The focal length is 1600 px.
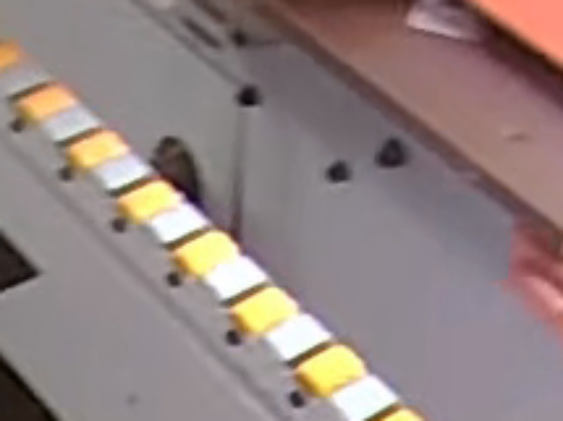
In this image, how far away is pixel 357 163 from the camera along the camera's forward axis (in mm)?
1038

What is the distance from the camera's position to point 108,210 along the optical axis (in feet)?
2.72

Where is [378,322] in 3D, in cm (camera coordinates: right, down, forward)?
(6.5, 7.5, 106.3)

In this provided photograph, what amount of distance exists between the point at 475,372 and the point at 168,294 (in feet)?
0.89

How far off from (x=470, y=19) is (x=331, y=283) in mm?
291

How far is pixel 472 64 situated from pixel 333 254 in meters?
0.25

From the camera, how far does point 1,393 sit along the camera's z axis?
1.79 meters

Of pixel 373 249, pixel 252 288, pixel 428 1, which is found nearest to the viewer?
pixel 252 288

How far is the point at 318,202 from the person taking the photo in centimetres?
110.5

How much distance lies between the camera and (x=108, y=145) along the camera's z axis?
0.86 metres

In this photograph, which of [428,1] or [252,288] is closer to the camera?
[252,288]

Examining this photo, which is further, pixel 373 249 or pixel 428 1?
pixel 373 249

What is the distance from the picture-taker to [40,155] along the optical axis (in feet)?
2.86

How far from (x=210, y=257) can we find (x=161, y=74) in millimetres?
433

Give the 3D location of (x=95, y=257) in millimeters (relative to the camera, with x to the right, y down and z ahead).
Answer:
(-100, 26, 869)

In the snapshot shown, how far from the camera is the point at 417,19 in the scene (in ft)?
3.02

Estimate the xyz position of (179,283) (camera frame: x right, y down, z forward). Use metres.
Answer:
(-0.051, 0.036, 0.796)

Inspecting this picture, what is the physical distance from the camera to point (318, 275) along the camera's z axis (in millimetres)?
1146

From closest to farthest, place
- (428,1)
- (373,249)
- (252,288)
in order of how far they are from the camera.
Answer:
(252,288) → (428,1) → (373,249)

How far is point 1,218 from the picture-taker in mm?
946

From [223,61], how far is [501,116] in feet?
1.12

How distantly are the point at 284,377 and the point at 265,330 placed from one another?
3.0cm
